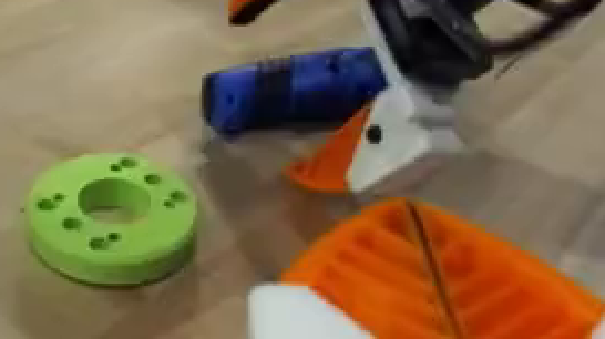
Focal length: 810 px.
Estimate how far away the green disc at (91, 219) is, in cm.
40.3
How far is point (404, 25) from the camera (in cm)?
38.2
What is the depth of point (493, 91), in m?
0.617
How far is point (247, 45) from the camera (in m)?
0.619
